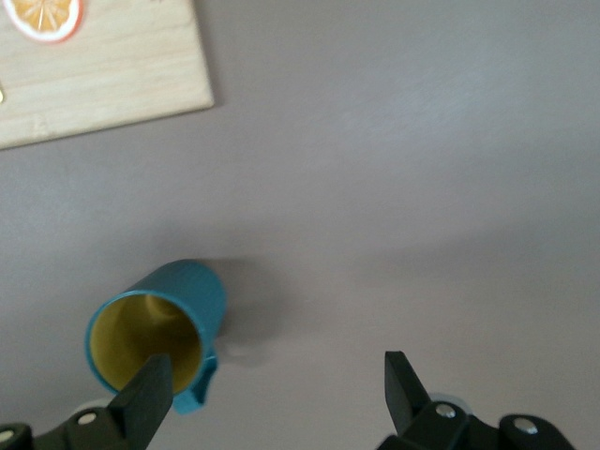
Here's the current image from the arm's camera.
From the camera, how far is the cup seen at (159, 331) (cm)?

It's about 32.1 cm away.

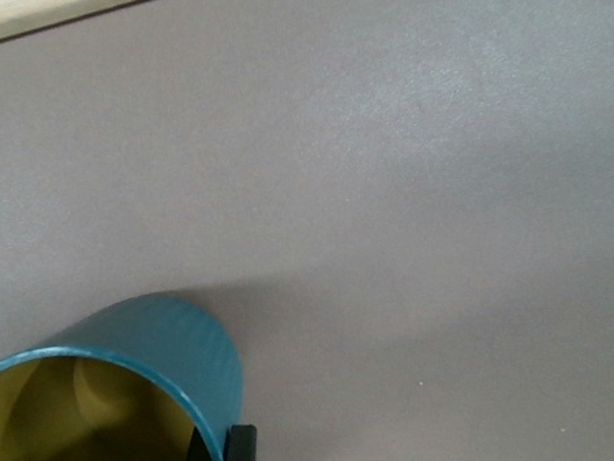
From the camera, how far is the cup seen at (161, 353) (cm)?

It's about 14.6 cm away.

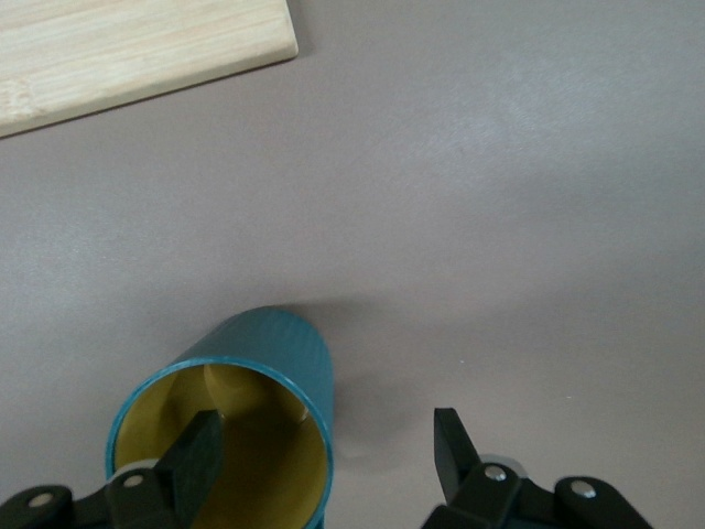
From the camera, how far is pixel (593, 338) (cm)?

It's about 24.6 cm away.

